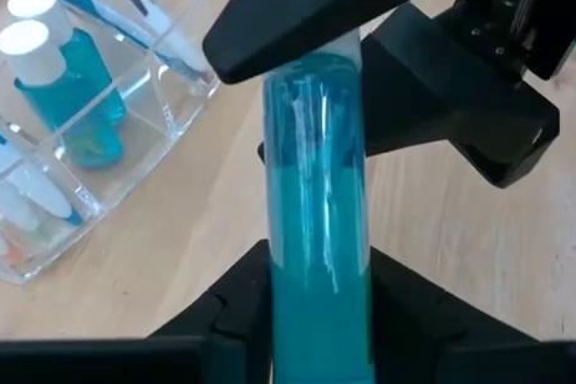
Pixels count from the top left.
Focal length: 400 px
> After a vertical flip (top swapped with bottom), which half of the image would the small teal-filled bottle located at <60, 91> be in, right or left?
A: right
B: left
B
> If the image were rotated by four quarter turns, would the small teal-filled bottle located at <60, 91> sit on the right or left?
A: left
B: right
A
